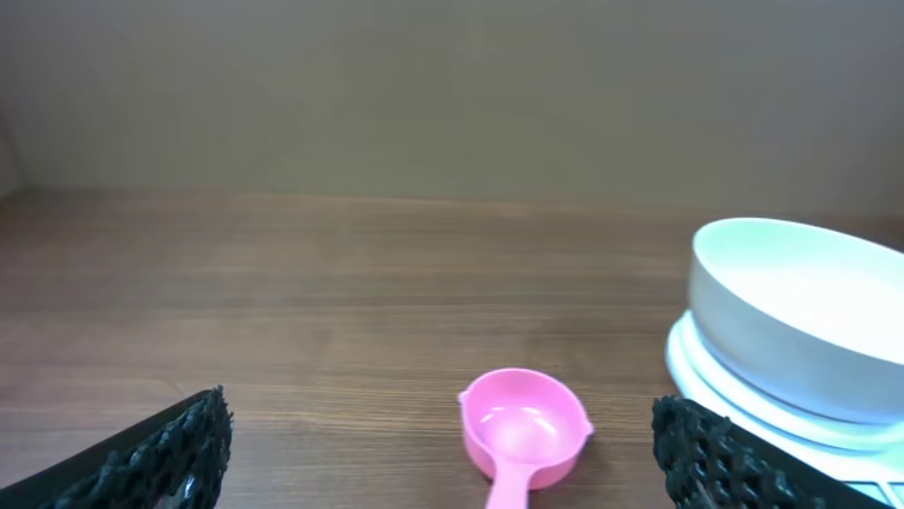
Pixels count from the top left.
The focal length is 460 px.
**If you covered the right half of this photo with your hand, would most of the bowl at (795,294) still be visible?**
No.

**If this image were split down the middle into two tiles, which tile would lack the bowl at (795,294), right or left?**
Left.

